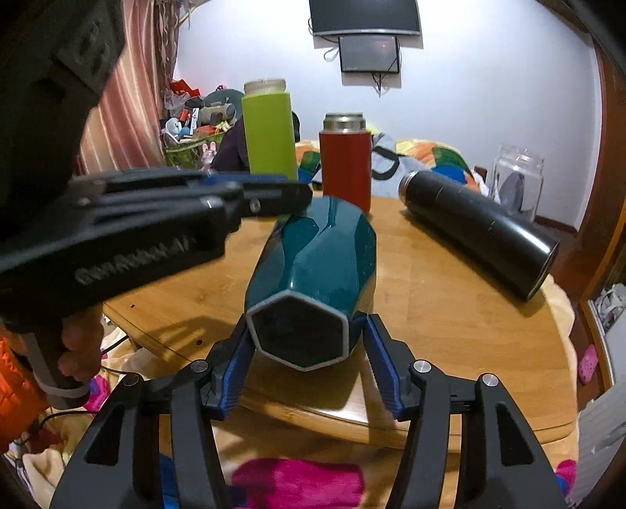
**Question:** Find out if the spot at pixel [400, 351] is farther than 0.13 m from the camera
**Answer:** no

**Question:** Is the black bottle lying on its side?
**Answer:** Yes, it is.

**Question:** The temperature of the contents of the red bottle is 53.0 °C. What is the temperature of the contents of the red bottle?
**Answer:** 53.0 °C

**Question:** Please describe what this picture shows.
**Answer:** A black gripper is positioned around a teal faceted container above a wooden table, with several bottles and a clear jar behind it in a furnished room.

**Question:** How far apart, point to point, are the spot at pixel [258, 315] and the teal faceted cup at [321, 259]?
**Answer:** As the crow flies, the spot at pixel [258, 315] to the teal faceted cup at [321, 259] is 0.033 m.

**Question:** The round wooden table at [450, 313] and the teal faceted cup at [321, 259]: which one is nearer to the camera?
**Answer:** Out of the round wooden table at [450, 313] and the teal faceted cup at [321, 259], closest to the camera is the teal faceted cup.

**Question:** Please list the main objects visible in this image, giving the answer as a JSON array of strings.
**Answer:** ["black gripper", "teal faceted container", "green bottle", "red bottle", "black bottle", "clear jar", "wooden table", "curtain", "wall-mounted screen"]

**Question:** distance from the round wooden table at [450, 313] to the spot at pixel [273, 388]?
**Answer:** The distance from the round wooden table at [450, 313] to the spot at pixel [273, 388] is 0.137 m.

